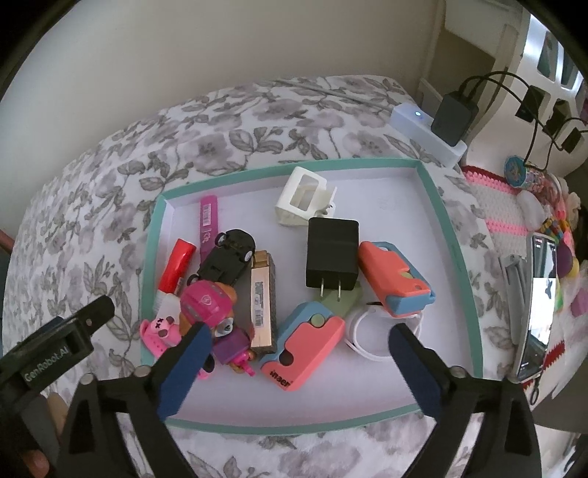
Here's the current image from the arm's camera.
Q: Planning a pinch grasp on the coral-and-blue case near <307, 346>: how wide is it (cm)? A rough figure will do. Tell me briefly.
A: It's about 4 cm across.
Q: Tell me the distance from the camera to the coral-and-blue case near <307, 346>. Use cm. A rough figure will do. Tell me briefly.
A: Roughly 16 cm from the viewpoint.
